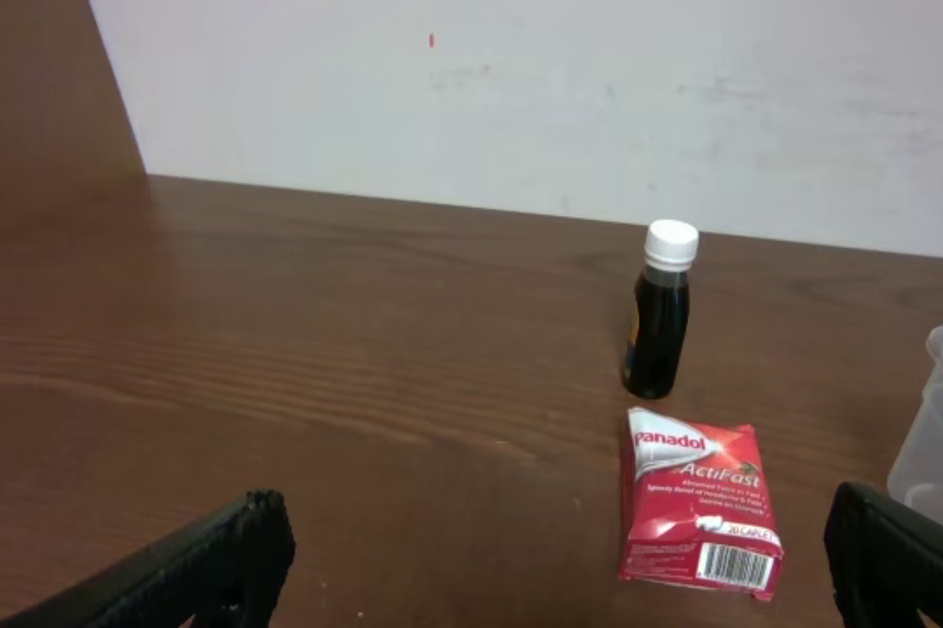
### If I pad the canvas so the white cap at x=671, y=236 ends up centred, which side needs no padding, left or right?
left

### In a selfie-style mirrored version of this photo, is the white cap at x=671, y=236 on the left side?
yes

